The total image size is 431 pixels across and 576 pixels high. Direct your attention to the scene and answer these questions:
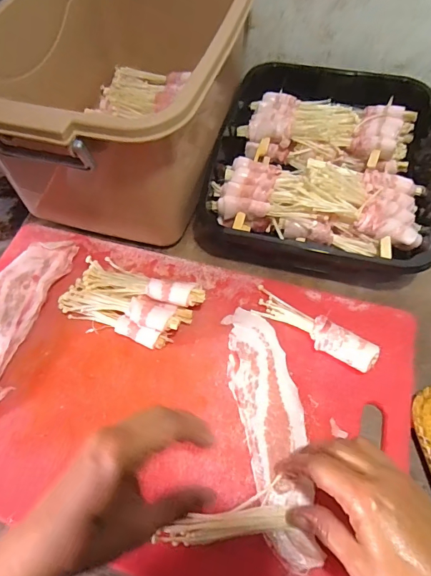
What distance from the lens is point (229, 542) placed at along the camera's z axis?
12.43 inches

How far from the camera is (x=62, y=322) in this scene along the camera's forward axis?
40.8cm

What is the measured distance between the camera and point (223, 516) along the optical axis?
32.2cm

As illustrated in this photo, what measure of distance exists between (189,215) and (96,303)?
0.465 feet

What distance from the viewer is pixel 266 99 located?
1.706ft

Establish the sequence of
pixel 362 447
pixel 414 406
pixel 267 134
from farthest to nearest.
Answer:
pixel 267 134 > pixel 414 406 > pixel 362 447

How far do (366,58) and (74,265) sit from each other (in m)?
0.459

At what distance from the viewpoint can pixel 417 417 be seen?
35.7 cm

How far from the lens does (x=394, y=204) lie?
0.425 meters

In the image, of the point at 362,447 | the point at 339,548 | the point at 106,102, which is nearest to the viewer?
the point at 339,548

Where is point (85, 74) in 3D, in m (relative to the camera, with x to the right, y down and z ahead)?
(-0.173, -0.285, 0.519)

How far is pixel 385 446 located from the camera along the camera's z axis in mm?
357

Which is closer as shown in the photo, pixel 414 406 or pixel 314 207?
pixel 414 406

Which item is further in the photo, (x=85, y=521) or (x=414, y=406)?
(x=414, y=406)

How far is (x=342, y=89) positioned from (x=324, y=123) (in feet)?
0.376

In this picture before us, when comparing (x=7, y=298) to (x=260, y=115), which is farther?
(x=260, y=115)

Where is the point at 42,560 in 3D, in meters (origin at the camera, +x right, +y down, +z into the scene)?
(-0.099, 0.154, 0.233)

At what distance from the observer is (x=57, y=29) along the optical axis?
45.7cm

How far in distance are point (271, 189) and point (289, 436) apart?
24.9 cm

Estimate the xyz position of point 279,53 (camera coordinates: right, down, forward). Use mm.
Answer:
(88, -324, 551)

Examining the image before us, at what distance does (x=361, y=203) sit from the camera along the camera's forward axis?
16.37 inches

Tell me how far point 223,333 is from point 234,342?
0.015 meters

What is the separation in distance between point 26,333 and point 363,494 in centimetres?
32.1
